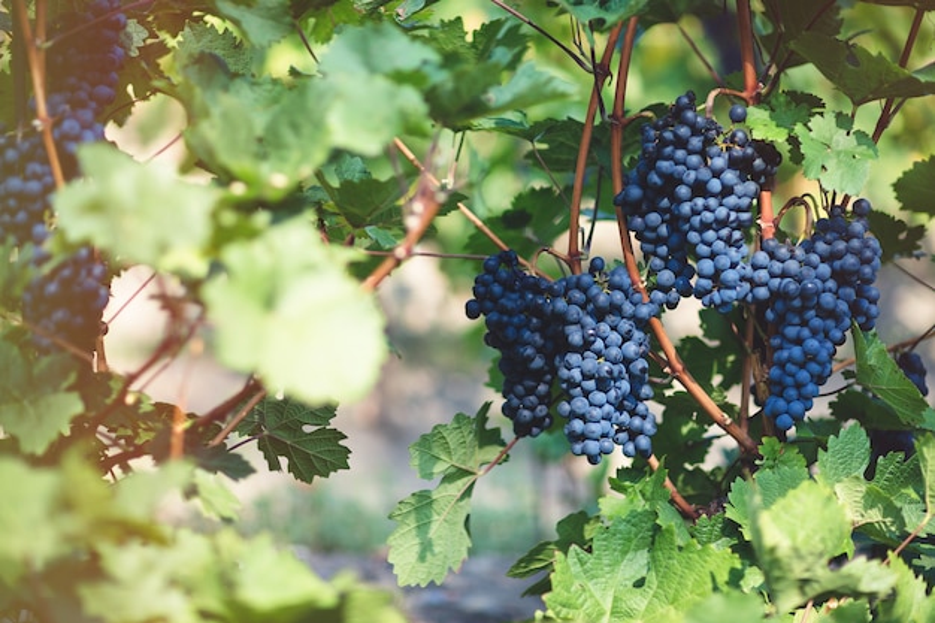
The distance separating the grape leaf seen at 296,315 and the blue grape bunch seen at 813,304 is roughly 17 in.
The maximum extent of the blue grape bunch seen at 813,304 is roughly 7 in.
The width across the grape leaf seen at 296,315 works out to 4 in.
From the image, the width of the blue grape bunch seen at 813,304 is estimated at 4 in.
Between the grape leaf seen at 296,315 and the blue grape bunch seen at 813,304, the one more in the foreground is the grape leaf.
